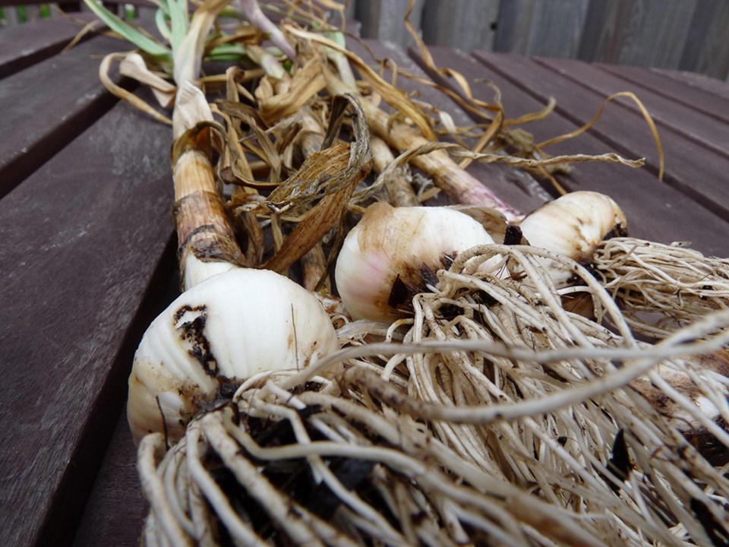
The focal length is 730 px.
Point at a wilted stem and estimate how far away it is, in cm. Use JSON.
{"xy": [429, 161], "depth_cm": 35.3}
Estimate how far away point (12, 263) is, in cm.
27.1
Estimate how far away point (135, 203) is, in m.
0.325
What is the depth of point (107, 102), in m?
0.449
